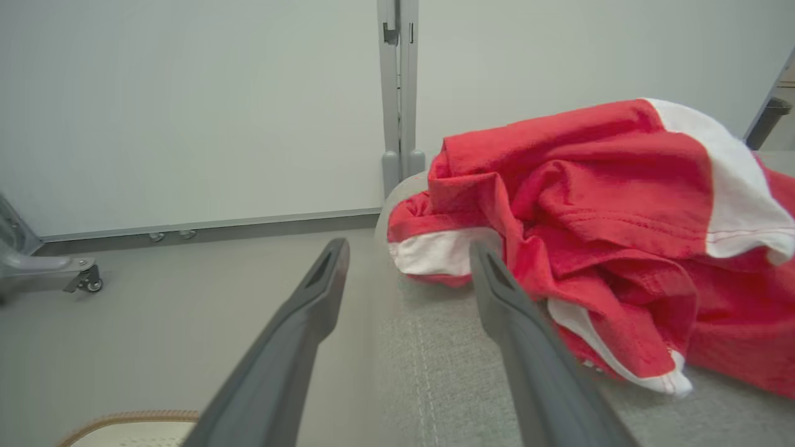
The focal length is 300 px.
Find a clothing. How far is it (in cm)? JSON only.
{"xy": [628, 205], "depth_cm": 15.6}
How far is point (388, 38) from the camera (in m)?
0.600
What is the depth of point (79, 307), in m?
0.668
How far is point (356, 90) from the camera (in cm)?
65.1
